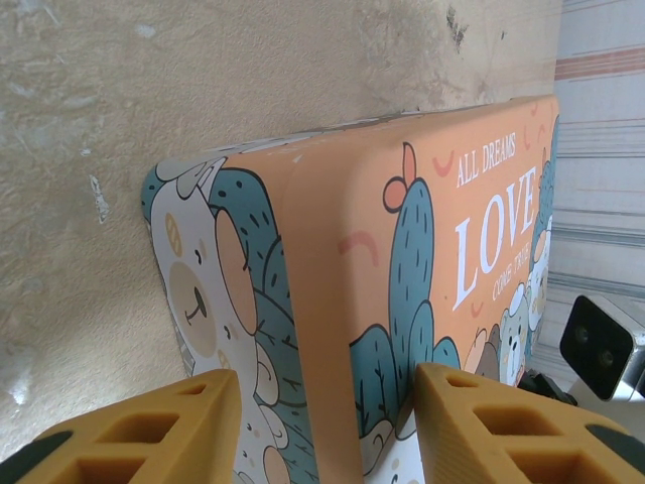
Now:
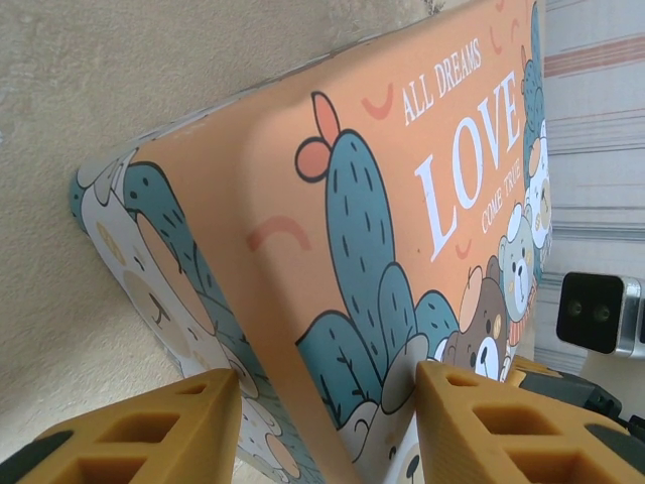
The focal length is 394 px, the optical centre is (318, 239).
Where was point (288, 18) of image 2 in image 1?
[332, 65]
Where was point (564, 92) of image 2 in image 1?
[573, 96]
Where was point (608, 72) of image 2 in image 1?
[617, 79]
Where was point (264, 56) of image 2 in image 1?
[311, 105]
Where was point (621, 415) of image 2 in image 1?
hidden
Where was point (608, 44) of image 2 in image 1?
[619, 52]
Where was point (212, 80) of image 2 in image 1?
[267, 133]
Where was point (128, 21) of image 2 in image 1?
[204, 91]
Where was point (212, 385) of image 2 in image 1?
on the gripper
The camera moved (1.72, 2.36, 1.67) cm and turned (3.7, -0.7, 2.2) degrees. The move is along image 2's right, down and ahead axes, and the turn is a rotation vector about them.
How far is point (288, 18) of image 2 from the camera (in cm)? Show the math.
Match in image 1: (332, 65)
Lens distortion: small
With the camera's turn undone = (332, 65) rotated by (-3.7, 0.7, -2.2) degrees = (330, 94)
Shift in y = 94 - 18 = 76 px
Pixels from centre = 94 - 239 = -145 px
Depth = (focal length * move down - pixels from centre * move ahead) / shift = (394 * 2.36 - (-145) * 1.67) / 76 = (929.84 - (-242.15)) / 76 = 1171.99 / 76 = 15.4 cm
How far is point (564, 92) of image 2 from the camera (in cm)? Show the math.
Match in image 1: (573, 96)
Lens distortion: small
With the camera's turn undone = (573, 96) rotated by (-3.7, 0.7, -2.2) degrees = (569, 114)
Shift in y = 114 - 92 = 22 px
Pixels from centre = 114 - 239 = -125 px
Depth = (focal length * move down - pixels from centre * move ahead) / shift = (394 * 2.36 - (-125) * 1.67) / 22 = (929.84 - (-208.75)) / 22 = 1138.59 / 22 = 51.8 cm
